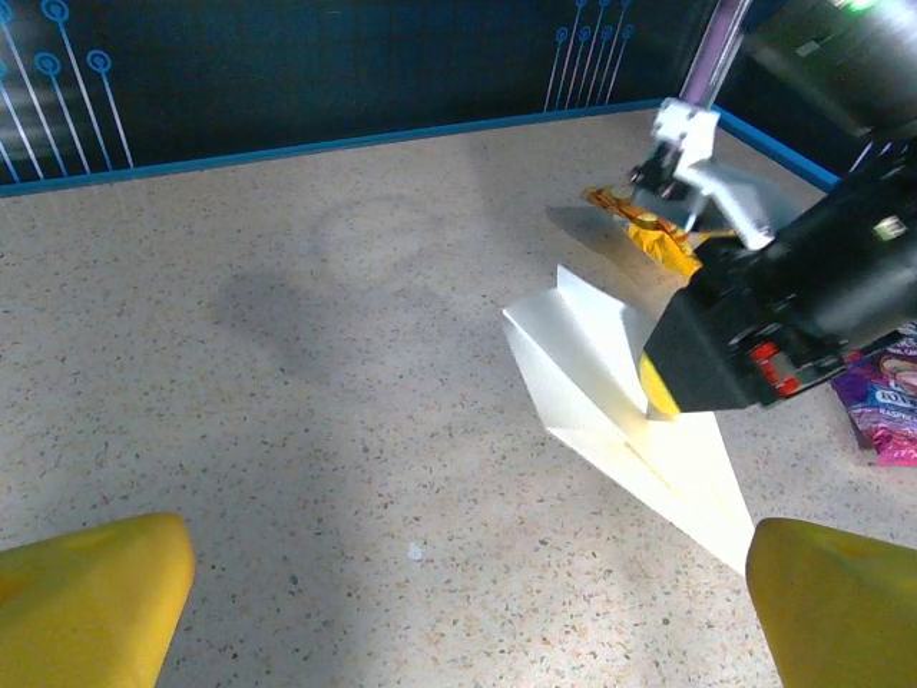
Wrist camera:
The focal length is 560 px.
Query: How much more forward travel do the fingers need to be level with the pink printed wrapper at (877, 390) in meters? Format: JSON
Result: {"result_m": 0.278}
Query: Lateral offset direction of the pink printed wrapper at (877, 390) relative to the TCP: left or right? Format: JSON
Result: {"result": "right"}
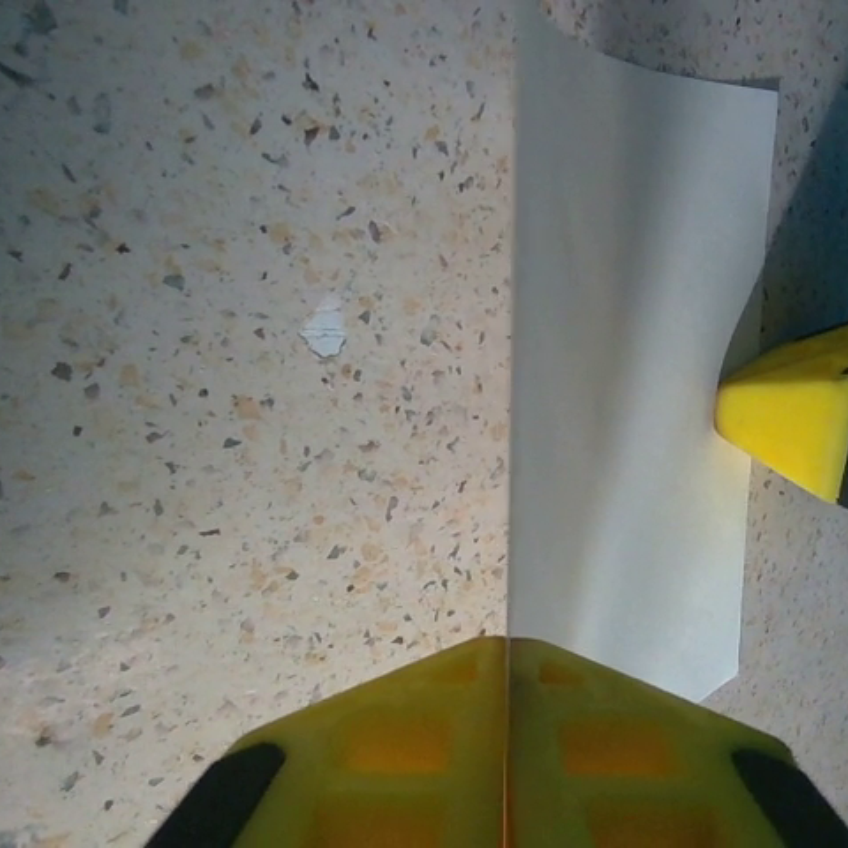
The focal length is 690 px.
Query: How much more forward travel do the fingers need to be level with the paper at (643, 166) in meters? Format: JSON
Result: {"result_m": 0.106}
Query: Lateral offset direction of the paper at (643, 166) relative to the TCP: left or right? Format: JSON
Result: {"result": "right"}
